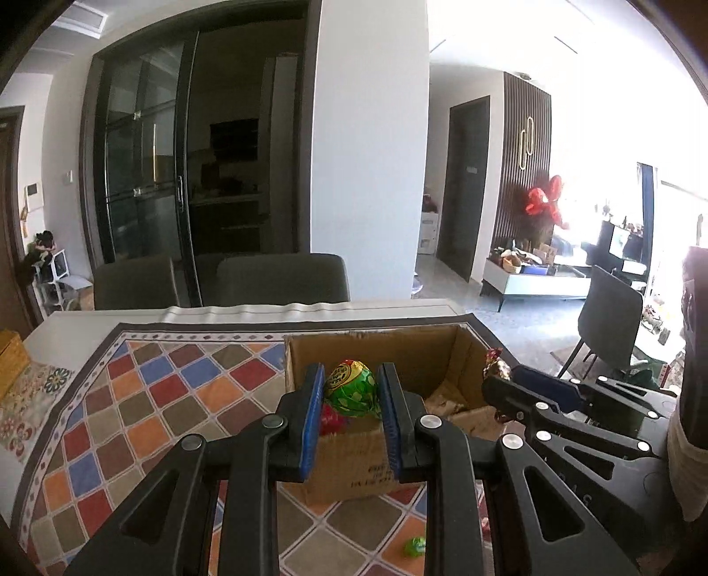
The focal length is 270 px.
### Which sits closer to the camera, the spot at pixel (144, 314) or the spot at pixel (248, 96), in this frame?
the spot at pixel (144, 314)

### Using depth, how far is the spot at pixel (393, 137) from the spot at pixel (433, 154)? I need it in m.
2.66 meters

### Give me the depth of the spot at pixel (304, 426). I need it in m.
0.08 meters

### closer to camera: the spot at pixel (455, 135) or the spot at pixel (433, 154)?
the spot at pixel (455, 135)

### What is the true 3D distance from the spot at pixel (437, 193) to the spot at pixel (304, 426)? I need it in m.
3.82 meters

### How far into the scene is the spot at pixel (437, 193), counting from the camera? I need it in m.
3.37 meters

